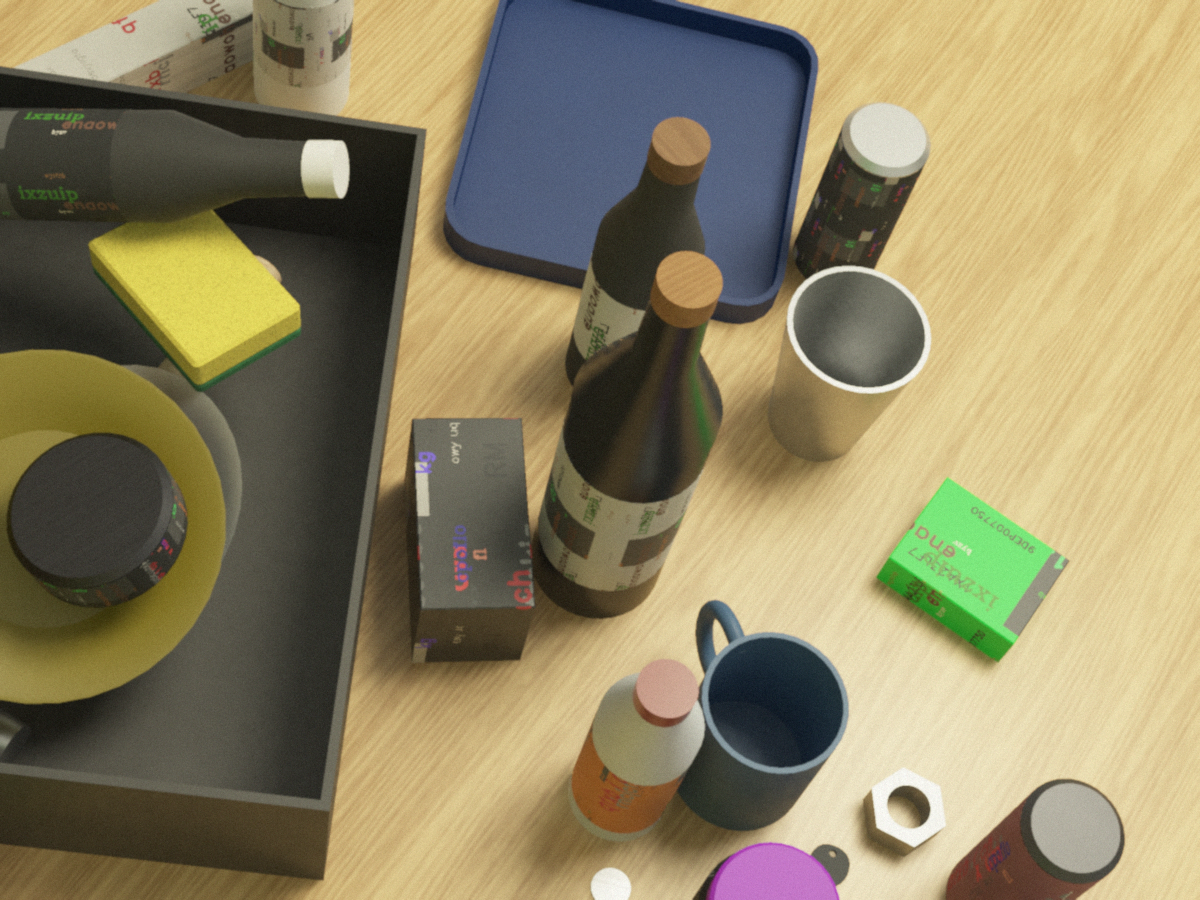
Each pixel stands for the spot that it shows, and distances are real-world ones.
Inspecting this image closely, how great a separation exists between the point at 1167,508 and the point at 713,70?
0.41 meters

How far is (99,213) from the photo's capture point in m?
1.08

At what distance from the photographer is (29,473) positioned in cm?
102.3

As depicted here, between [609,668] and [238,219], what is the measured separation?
0.36m

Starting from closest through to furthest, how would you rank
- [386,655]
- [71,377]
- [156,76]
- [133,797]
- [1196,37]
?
[133,797] → [71,377] → [386,655] → [156,76] → [1196,37]

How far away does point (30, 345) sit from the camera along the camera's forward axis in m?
1.18

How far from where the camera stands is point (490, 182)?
4.196 feet

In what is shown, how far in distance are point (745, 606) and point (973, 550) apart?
13.6 cm

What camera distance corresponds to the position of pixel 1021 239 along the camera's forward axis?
4.335 ft

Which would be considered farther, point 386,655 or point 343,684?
point 386,655

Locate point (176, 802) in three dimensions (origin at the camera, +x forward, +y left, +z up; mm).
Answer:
(965, 201, -167)

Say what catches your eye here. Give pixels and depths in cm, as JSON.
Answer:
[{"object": "can", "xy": [97, 520], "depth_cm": 100.8}, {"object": "coin", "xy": [610, 885], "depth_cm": 108.3}]

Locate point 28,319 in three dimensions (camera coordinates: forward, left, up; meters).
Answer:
(1.188, 0.334, 0.076)

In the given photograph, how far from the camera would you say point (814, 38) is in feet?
4.51

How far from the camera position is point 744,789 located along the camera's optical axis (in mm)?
1050

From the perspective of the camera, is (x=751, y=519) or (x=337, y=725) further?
(x=751, y=519)

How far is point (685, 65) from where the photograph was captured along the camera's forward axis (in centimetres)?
134.4

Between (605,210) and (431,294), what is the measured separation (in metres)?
0.13
